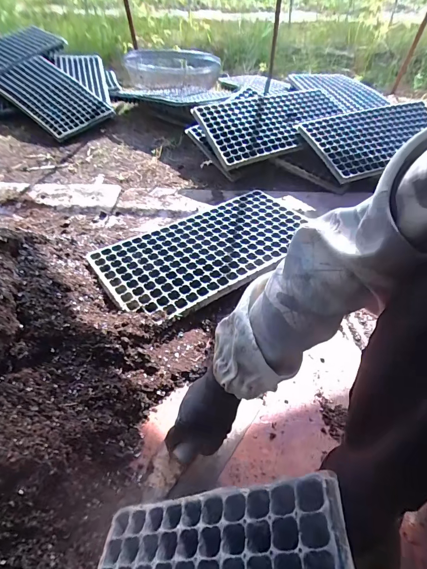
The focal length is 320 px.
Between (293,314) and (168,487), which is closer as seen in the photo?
(293,314)

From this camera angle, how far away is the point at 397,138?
1055 mm

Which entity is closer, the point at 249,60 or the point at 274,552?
the point at 274,552

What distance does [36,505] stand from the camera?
38.3 centimetres

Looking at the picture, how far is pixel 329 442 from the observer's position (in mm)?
479

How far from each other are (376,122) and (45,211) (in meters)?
1.10

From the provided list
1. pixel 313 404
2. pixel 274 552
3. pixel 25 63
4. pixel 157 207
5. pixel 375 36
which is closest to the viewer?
pixel 274 552

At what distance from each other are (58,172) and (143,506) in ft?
3.62

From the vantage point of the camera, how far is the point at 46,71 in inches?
61.16

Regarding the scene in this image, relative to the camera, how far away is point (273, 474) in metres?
0.45

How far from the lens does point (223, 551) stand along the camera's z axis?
29.5 centimetres

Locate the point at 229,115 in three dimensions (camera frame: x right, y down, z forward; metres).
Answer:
(0.054, -0.572, 1.102)

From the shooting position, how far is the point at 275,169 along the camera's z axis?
105.0 cm

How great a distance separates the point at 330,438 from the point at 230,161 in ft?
2.64

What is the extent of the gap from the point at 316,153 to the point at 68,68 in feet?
4.47

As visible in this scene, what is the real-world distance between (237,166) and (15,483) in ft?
3.01

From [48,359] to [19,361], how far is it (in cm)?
4.3

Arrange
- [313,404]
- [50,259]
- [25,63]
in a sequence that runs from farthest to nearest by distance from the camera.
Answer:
[25,63], [50,259], [313,404]

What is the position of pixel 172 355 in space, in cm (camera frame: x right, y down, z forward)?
(-7.1, 12.4, 56.9)

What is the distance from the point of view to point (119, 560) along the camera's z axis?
1.136ft

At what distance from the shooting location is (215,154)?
3.420 feet

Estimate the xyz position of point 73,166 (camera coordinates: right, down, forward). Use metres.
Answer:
(-0.507, -0.428, 1.175)

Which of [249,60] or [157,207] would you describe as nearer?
[157,207]
